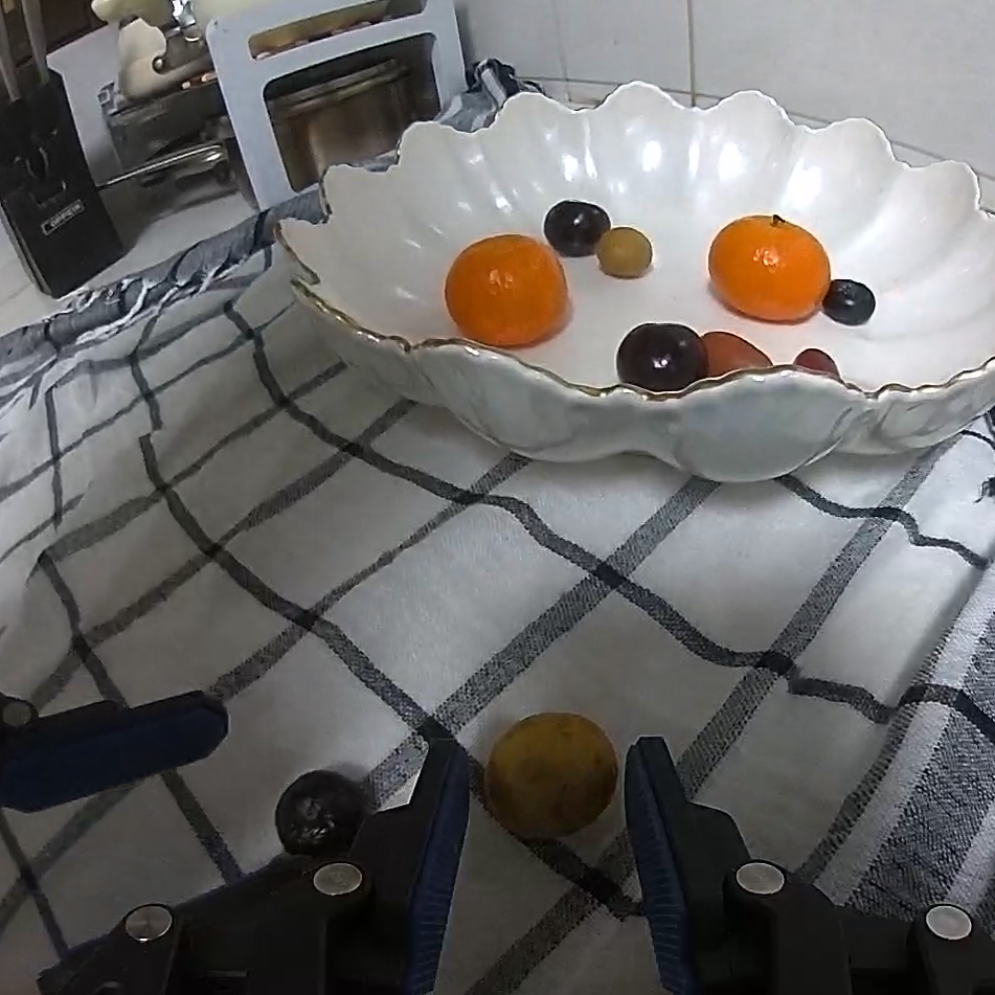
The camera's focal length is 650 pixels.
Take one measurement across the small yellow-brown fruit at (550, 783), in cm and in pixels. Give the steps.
True span ≈ 2.7 cm
Endpoints: (550, 711), (550, 840)
Span in the image = 840 - 711 = 129 px
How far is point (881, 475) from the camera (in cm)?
18.0
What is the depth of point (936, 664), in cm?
13.1
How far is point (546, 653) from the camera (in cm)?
16.0
